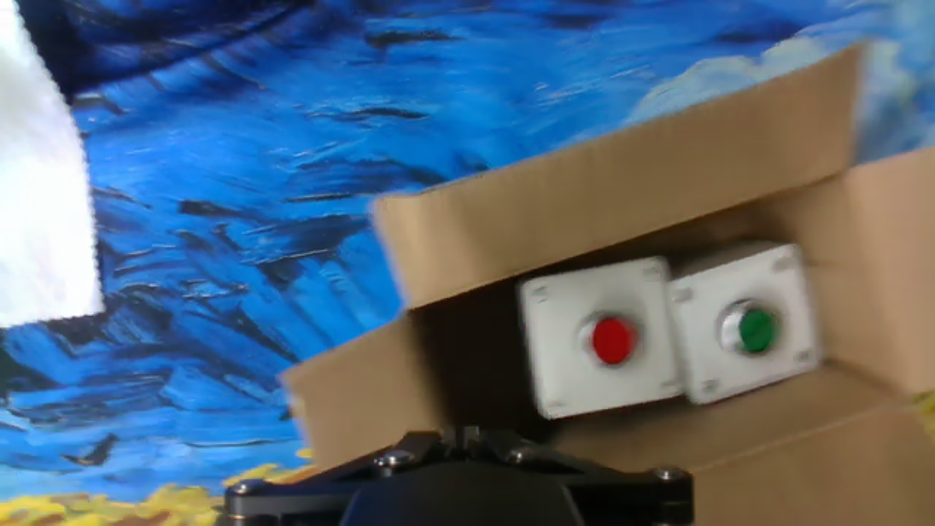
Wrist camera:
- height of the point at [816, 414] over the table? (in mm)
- Its height is 123 millimetres.
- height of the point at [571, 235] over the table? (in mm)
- Its height is 149 millimetres.
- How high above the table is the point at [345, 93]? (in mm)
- It's 0 millimetres up.
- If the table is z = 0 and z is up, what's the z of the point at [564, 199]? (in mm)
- It's 161 millimetres up.
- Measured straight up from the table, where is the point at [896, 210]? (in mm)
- Its height is 142 millimetres.
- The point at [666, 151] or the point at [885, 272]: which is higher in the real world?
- It's the point at [666, 151].
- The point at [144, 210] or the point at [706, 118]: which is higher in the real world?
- The point at [706, 118] is higher.
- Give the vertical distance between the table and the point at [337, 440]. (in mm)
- Its height is 161 millimetres.
